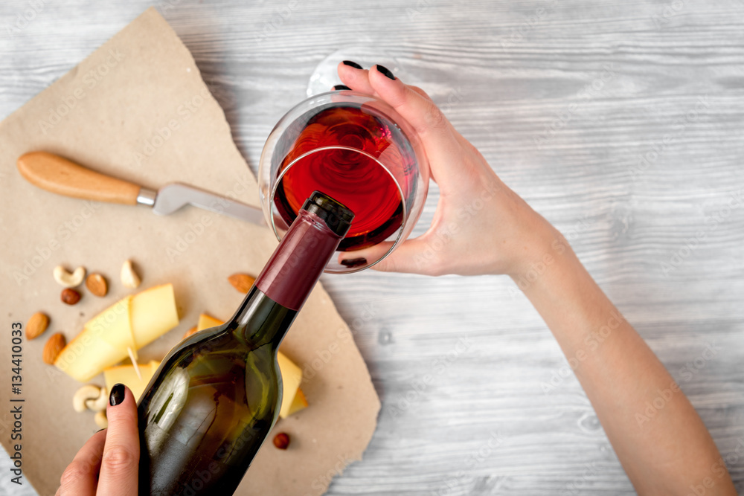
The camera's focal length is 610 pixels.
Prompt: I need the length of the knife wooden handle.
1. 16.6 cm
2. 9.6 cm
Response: 2. 9.6 cm

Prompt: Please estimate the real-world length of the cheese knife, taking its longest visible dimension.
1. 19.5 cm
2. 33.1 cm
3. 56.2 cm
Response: 1. 19.5 cm

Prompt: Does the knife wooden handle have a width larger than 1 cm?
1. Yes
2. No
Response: 1. Yes

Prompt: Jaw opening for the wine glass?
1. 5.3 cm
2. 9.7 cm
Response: 2. 9.7 cm

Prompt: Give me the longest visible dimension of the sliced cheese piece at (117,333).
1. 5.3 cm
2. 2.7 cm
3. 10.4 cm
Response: 3. 10.4 cm

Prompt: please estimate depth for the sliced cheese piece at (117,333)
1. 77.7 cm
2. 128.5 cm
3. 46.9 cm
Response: 3. 46.9 cm

